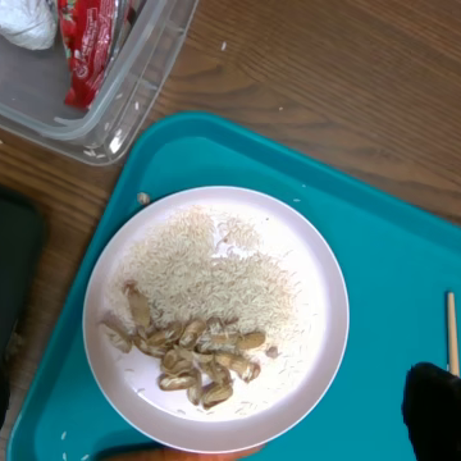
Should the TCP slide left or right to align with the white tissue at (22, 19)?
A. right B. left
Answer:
B
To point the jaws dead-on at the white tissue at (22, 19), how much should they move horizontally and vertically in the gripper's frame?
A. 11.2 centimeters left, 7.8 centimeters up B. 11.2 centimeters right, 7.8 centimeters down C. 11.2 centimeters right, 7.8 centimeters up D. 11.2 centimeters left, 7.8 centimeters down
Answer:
A
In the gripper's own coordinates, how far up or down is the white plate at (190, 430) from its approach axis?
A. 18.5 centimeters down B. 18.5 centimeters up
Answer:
A
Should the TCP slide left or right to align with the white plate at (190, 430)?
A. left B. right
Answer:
A
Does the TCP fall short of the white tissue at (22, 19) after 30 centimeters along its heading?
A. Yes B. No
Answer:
B
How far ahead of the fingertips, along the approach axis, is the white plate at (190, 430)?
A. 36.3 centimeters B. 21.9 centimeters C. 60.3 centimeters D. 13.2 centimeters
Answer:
D
